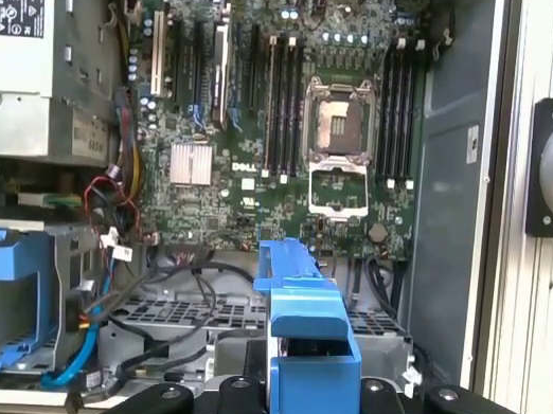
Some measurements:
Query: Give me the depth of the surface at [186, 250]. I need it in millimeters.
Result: 458 millimeters
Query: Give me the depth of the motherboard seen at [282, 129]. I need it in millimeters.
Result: 455 millimeters
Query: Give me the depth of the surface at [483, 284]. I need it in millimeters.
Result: 320 millimeters
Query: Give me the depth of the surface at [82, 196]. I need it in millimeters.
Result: 405 millimeters
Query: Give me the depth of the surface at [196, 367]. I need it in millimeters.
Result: 367 millimeters
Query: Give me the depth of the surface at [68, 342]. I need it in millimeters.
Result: 333 millimeters
